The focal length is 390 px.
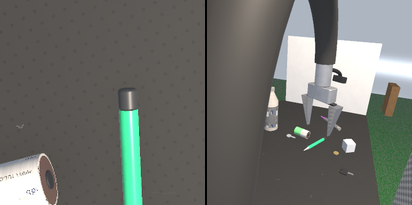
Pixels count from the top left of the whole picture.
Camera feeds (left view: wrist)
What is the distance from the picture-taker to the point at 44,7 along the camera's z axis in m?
0.234

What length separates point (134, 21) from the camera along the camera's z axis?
0.760 ft

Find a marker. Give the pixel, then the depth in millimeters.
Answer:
(131, 173), 237 millimeters

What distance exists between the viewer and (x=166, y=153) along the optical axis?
246 millimetres

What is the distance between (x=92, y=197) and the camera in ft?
0.835
